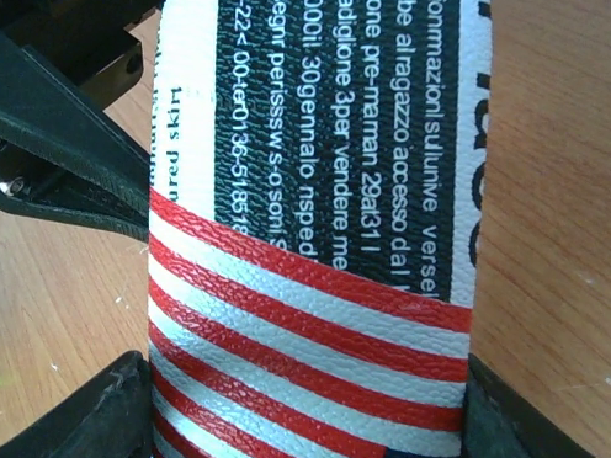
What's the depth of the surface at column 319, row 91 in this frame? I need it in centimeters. approx. 7.1 cm
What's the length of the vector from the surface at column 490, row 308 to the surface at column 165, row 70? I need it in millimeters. approx. 121 mm
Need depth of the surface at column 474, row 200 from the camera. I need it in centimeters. approx. 7.3 cm
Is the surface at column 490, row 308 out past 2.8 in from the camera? yes
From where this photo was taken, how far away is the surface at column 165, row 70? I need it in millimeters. approx. 78 mm
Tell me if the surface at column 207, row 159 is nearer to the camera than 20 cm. yes
